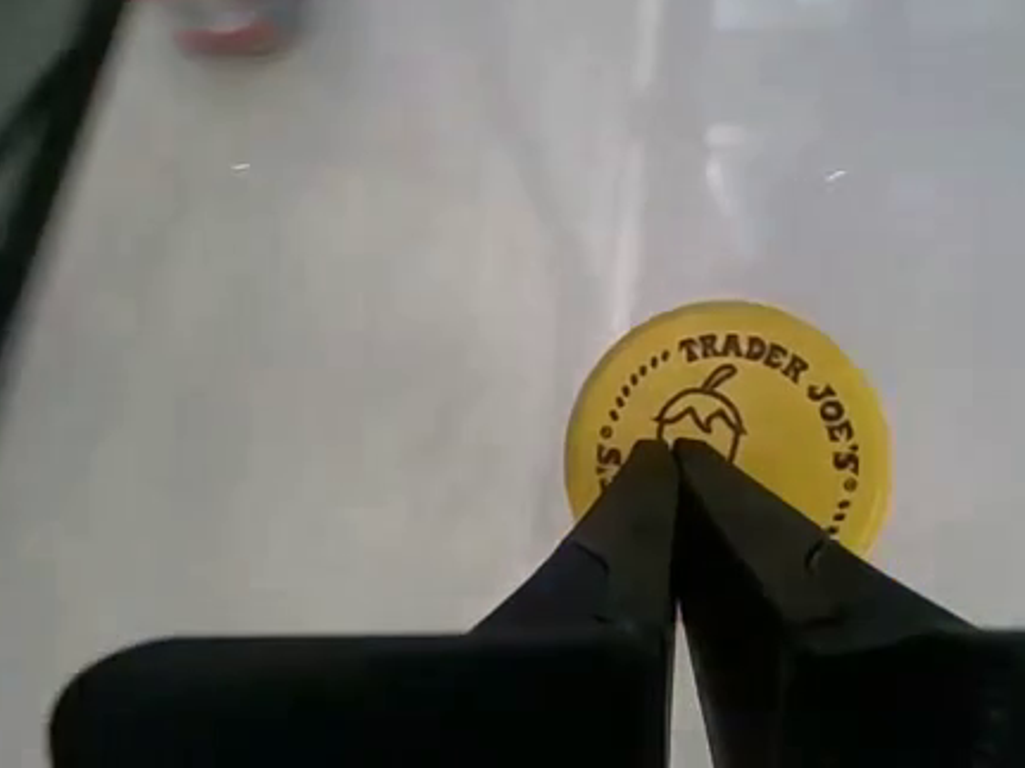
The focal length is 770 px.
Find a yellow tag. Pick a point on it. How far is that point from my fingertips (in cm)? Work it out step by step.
Where the fingertips would meet: at (682, 473), depth ≈ 10.9 cm
Yellow tag: at (726, 374), depth ≈ 10.5 cm
Forward = object depth − fingertip depth = 10.5 − 10.9 = -0.4 cm
Right of the fingertips ≈ 0.6 cm
Down from the fingertips ≈ -1.4 cm
Total distance = √(forward² + right² + down²) = √((-0.4)² + 0.6² + (-1.4)²) = 1.6 cm
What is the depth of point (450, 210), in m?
0.252
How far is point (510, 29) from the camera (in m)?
0.270
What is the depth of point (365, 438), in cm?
23.2
